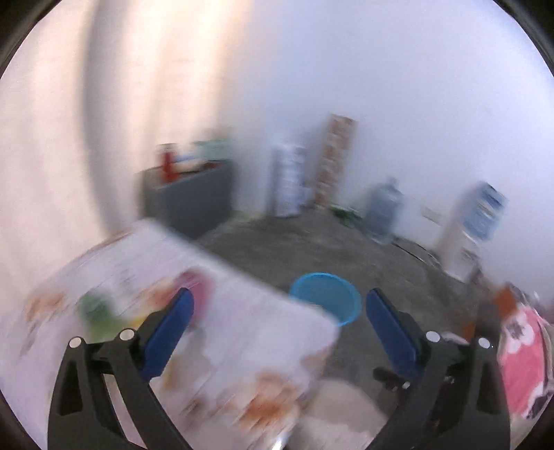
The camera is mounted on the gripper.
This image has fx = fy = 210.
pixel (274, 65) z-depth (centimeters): 96.3
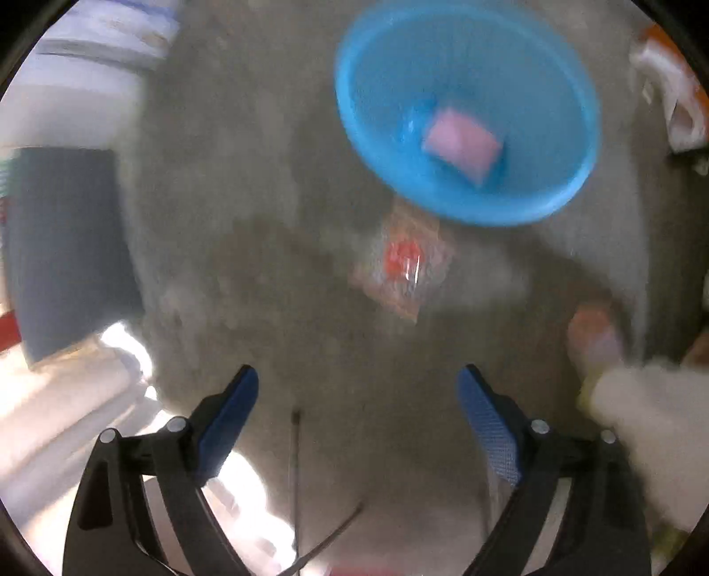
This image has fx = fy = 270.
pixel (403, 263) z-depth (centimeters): 37.3
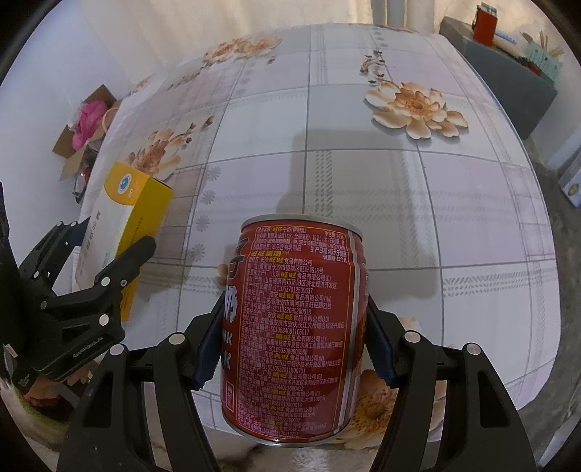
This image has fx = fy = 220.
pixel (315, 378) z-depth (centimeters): 7.0
